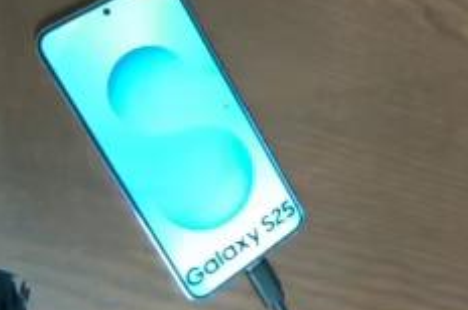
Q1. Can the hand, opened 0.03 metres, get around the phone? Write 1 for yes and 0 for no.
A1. 0

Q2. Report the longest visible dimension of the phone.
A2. About 0.145 metres.

